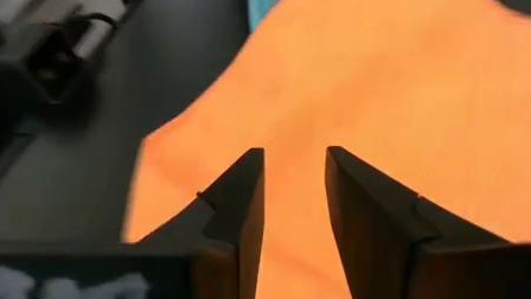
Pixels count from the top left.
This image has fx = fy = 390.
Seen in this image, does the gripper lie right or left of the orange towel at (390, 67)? Left.
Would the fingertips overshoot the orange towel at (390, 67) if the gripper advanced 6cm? No.
